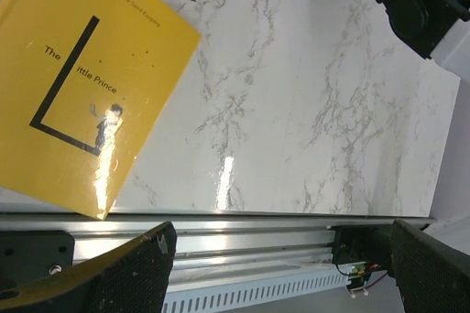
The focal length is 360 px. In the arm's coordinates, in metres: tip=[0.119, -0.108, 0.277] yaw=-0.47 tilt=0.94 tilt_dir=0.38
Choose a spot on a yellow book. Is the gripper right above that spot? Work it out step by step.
Yellow book: pixel (89, 54)
Going straight down, the gripper lands at: (99, 158)
Gap right in the image ≈ 0.001 m
Gap up in the image ≈ 0.093 m
Image right, in the arm's axes = (cos(yaw), sin(yaw)) = (cos(-0.47), sin(-0.47)) = (0.892, -0.453)
Image up, in the arm's axes = (-sin(yaw), cos(yaw)) = (0.453, 0.892)
Move = gap right × image right + gap up × image up = 0.001 × (0.892, -0.453) + 0.093 × (0.453, 0.892) = (0.043, 0.083) m
Goal = tip + move = (0.119, -0.108) + (0.043, 0.083) = (0.162, -0.025) m
Distance to move = √(0.043² + 0.083²) = 0.093 m
Lined up (within 0.02 m)? 0.093 ≥ 0.02, so no
